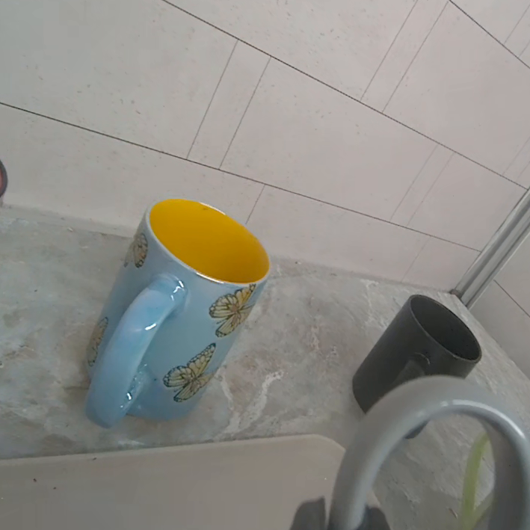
After an up-down flip of the picture, where would the black mug at <426, 343> sit relative to the blue mug at <192, 274>: left or right?

Right

Viewing this photo upside down, on which side of the blue mug at <192, 274> does the black mug at <426, 343> appear: left or right?

Left

